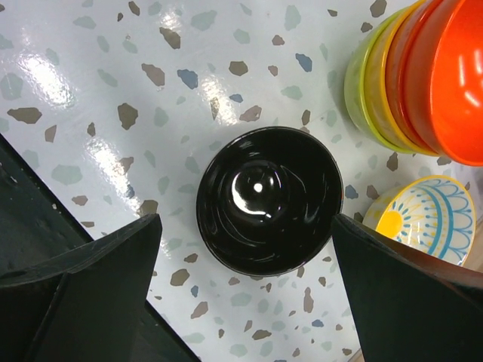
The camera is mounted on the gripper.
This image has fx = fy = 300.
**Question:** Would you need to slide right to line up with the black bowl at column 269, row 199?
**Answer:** Yes.

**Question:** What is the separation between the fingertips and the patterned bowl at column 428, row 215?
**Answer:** 25.2 cm.

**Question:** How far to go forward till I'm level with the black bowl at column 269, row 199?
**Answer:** 7.6 cm.

